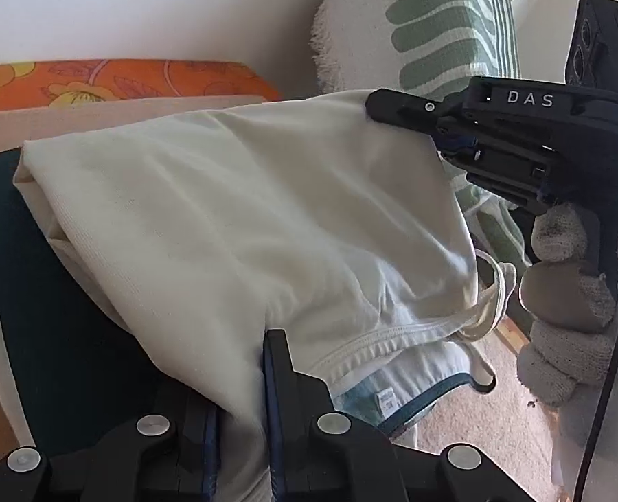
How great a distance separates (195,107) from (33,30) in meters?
0.17

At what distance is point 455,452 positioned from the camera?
70mm

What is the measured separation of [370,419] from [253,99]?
0.39 meters

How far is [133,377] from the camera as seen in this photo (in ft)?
0.37

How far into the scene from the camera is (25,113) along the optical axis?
9.62 inches

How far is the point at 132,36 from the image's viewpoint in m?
0.37

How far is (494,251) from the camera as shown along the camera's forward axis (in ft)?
1.67

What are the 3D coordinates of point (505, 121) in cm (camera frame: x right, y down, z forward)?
(8.7, -5.4, 16.3)

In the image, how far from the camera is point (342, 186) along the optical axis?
182 millimetres

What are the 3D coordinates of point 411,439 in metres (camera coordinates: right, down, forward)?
(0.058, 0.100, 0.206)

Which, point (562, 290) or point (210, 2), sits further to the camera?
point (210, 2)

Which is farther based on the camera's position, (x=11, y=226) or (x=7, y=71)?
(x=7, y=71)

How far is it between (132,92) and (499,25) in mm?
710

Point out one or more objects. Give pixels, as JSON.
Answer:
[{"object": "cream garment", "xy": [251, 218]}]

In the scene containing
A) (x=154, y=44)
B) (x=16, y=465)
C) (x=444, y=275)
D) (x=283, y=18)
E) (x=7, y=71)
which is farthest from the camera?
(x=283, y=18)

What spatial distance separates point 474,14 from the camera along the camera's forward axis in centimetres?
46.1

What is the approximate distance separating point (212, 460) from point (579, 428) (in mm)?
164

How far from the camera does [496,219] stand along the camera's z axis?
49.5cm
